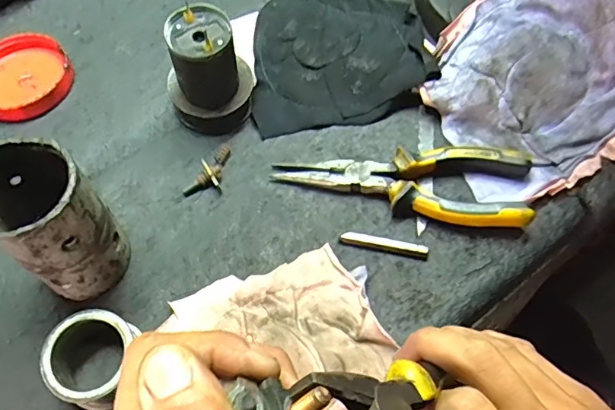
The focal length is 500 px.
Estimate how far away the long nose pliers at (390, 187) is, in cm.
38.5
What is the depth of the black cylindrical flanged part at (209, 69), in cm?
41.1
